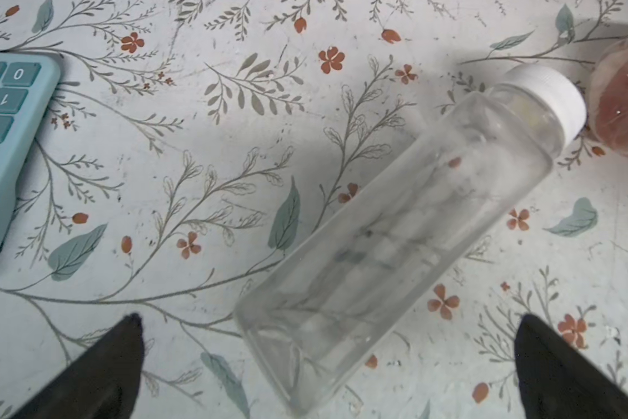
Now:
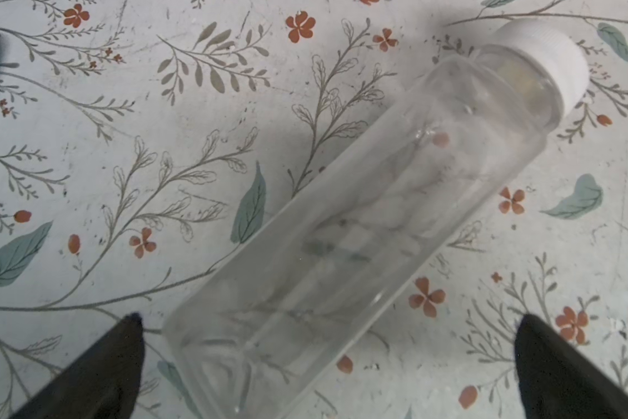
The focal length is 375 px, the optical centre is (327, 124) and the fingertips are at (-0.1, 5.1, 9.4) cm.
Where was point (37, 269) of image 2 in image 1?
[92, 266]
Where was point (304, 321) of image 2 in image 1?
[336, 320]
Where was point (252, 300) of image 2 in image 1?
[297, 298]
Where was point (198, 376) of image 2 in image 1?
[262, 354]
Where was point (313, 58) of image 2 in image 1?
[343, 87]
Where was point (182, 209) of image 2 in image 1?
[225, 216]
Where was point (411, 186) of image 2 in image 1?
[429, 204]
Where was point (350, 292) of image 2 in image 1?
[377, 296]
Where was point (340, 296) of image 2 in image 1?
[368, 299]
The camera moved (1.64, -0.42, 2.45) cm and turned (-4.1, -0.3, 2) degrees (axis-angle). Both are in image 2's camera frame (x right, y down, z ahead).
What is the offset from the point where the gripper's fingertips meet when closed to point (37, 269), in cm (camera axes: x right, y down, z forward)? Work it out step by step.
Same point in image 1: (92, 266)
Lens distortion: small
Corrected for the turn = (92, 266) rotated by (4.1, 0.3, -2) degrees = (105, 243)
Disparity in x = 105 - 37 = 68 px
Pixels from centre = 105 - 327 = -222 px
Depth = (focal length × move right - pixels from centre × move ahead) / disparity = (375 × 1.64 - (-222) × 2.45) / 68 = (615 - (-543.9)) / 68 = 1158.9 / 68 = 17.0 cm
Right of the camera ≈ -13.2 cm
Down from the camera ≈ 6.2 cm
Offset = (right, down, depth) - fingertips = (-13.2, 6.2, 17.0) - (-0.1, 5.1, 9.4) = (-13.1, 1.1, 7.6) cm
Is that point where the fingertips would close? no
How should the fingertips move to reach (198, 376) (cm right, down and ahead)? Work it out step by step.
Same point in image 1: (262, 354)
Lens distortion: small
Corrected for the turn = (262, 354) rotated by (4.1, 0.3, -2) degrees = (274, 320)
Disparity in x = 274 - 198 = 76 px
Pixels from centre = 274 - 327 = -53 px
Depth = (focal length × move right - pixels from centre × move ahead) / disparity = (375 × 1.64 - (-53) × 2.45) / 76 = (615 - (-129.85)) / 76 = 744.85 / 76 = 9.8 cm
Right of the camera ≈ -3.4 cm
Down from the camera ≈ 6.2 cm
Offset = (right, down, depth) - fingertips = (-3.4, 6.2, 9.8) - (-0.1, 5.1, 9.4) = (-3.3, 1.1, 0.4) cm
Is that point where the fingertips would close? maybe
